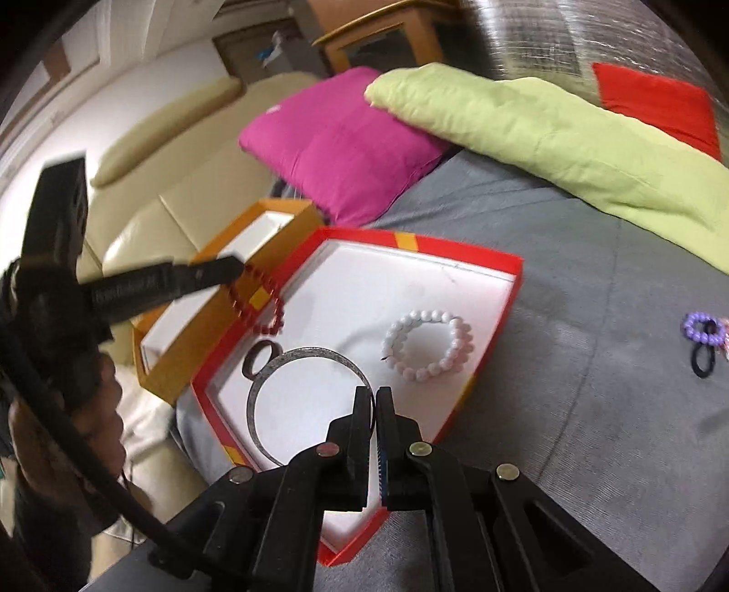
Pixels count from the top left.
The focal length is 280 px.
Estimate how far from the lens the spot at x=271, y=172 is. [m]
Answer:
Close to 0.523 metres.
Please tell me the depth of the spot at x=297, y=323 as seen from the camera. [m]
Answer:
Around 0.291 metres.
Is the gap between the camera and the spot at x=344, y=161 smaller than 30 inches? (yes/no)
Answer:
yes
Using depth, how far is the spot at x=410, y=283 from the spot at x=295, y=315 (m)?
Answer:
approx 0.128 metres
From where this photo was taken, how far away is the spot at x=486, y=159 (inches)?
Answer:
Close to 14.0 inches.
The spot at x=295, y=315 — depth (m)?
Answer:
The depth is 0.300 metres.
